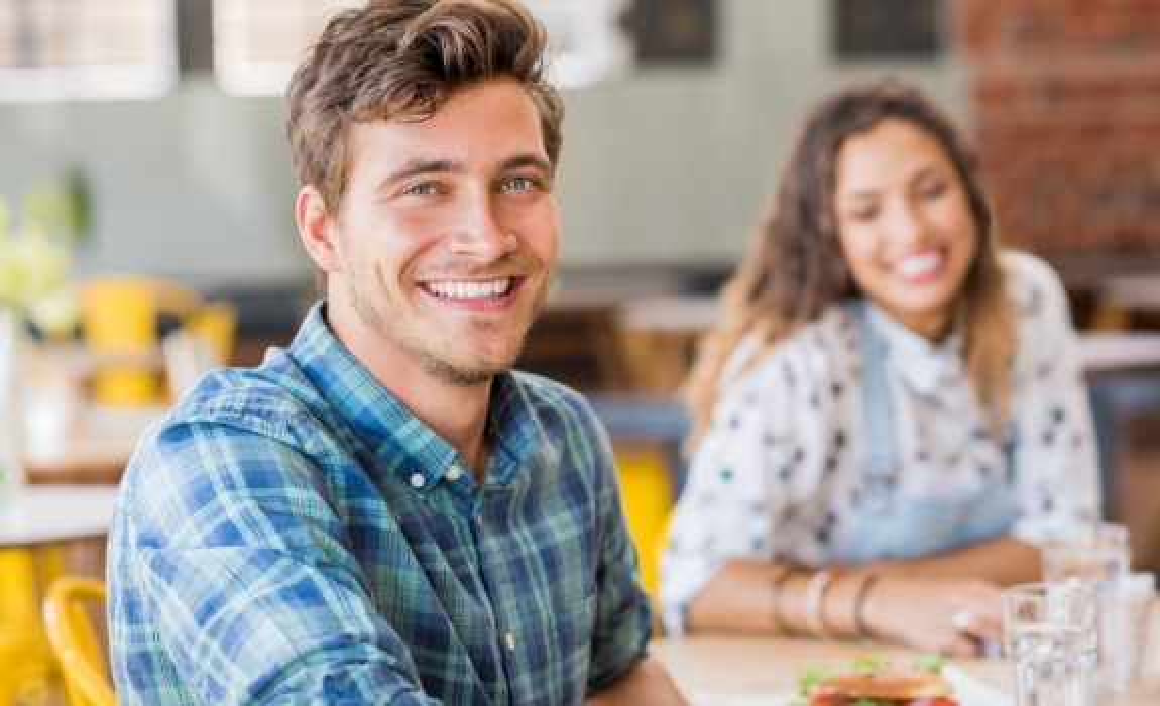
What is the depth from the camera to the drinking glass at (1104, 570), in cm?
233.9
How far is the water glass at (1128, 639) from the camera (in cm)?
228.5
